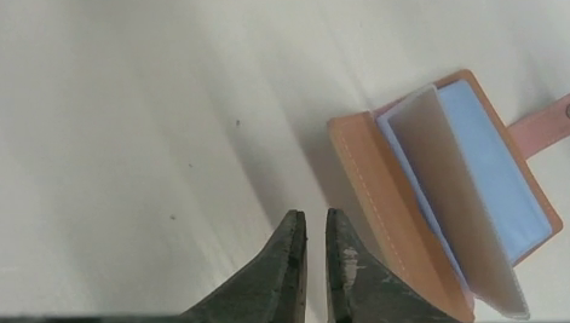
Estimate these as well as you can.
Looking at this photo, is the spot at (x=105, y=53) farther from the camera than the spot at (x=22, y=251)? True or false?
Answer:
true
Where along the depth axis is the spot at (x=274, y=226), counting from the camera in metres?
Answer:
0.23 m
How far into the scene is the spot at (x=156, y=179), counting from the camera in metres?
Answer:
0.21 m
